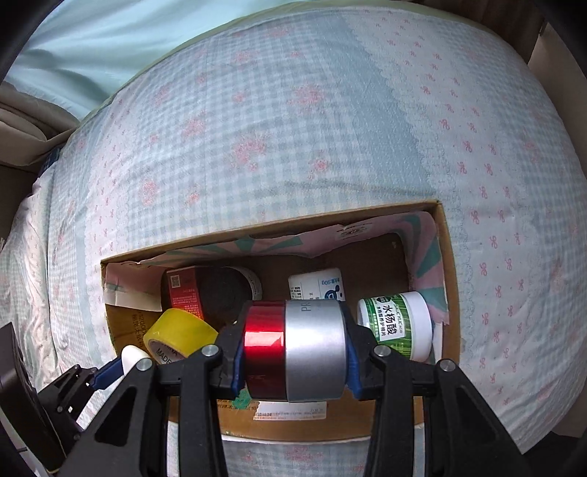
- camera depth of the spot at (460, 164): 199 millimetres
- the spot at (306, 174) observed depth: 234 millimetres
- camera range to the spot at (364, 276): 217 millimetres
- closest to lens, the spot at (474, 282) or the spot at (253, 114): the spot at (474, 282)
